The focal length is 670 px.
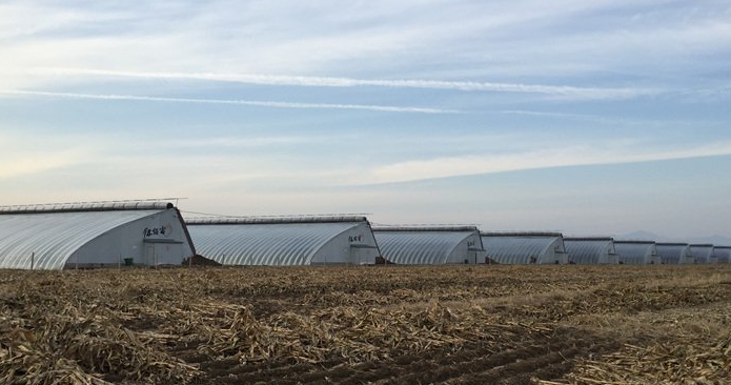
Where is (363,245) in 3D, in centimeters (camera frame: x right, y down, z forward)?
(-18, 450, 5644)

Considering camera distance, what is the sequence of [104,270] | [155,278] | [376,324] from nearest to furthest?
[376,324] < [155,278] < [104,270]

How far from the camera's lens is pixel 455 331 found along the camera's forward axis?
1224 cm

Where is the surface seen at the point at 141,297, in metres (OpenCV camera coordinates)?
(-5.88, 2.75, 17.55)

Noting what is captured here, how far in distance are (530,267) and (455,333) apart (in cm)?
4400

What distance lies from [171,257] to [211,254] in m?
9.20

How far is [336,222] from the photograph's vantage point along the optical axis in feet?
190

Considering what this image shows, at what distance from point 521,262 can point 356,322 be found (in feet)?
213

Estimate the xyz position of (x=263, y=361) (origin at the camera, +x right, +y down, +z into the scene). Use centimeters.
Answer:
(-150, 249, 986)

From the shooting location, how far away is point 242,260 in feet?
169

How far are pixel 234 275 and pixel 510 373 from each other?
24146 millimetres

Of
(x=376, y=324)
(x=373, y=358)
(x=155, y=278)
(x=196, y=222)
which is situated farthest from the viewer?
(x=196, y=222)

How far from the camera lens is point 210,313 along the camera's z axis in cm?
1383

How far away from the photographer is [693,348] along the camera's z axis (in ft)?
29.1

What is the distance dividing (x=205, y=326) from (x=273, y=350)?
1926 mm

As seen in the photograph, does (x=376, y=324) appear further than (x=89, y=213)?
No

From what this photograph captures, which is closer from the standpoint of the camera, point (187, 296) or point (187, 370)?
point (187, 370)

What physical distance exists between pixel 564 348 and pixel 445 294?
38.9 feet

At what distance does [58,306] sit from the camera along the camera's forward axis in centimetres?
1349

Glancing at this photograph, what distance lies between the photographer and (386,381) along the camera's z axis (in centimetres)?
903

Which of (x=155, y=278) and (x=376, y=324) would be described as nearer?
(x=376, y=324)

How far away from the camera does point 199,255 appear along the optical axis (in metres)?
52.9

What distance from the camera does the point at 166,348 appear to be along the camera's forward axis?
10255 mm
